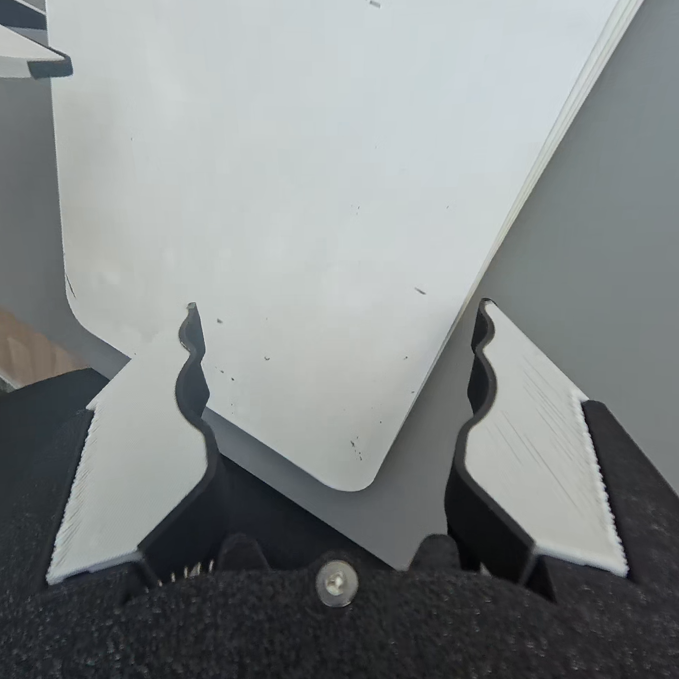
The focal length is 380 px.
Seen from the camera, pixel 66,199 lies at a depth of 221 mm.
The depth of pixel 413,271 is 147 mm.
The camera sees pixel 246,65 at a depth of 147 mm.
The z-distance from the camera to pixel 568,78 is 108 mm.
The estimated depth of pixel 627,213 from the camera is 129 mm.
